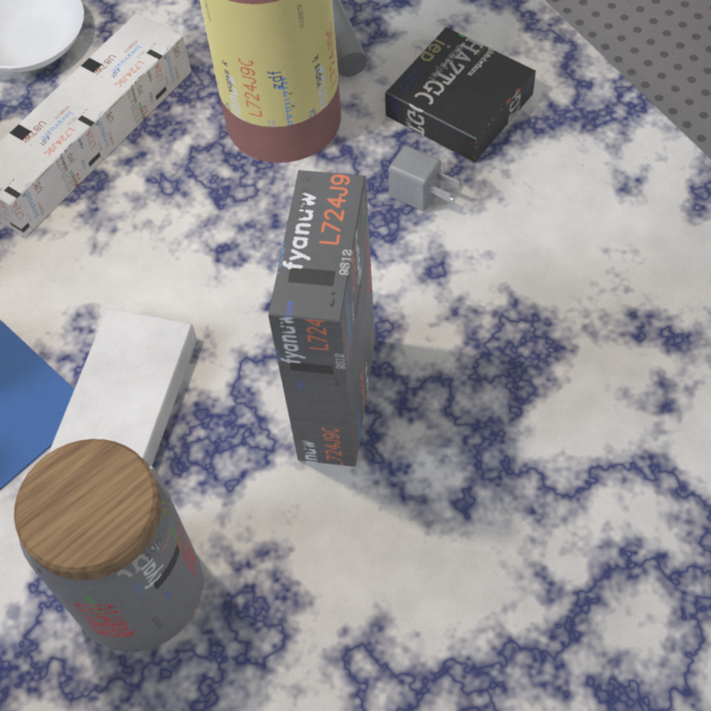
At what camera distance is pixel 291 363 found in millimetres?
633

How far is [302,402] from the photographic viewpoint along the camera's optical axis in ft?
2.205

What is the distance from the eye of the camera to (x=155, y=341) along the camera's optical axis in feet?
2.523

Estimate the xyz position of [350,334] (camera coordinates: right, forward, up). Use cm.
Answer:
(-0.3, 63.5, 1.1)

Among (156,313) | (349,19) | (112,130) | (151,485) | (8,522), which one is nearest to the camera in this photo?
(151,485)

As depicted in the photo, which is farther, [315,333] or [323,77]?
[323,77]

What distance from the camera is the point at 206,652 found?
2.249 ft

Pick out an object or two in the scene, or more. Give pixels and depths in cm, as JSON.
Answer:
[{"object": "box", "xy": [325, 316], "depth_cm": 59.0}]

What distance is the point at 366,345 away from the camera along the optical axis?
730 millimetres

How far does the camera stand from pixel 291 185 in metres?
0.856

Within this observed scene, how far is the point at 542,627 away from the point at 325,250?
10.20 inches

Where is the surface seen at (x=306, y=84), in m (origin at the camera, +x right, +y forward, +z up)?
(-0.034, 0.804, 0.187)

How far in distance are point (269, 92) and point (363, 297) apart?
0.197 meters

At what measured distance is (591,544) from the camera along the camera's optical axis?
70.8 centimetres

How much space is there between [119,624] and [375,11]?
541mm

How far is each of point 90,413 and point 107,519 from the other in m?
0.173

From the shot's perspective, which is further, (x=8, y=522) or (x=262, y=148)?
(x=262, y=148)

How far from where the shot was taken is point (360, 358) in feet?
2.309
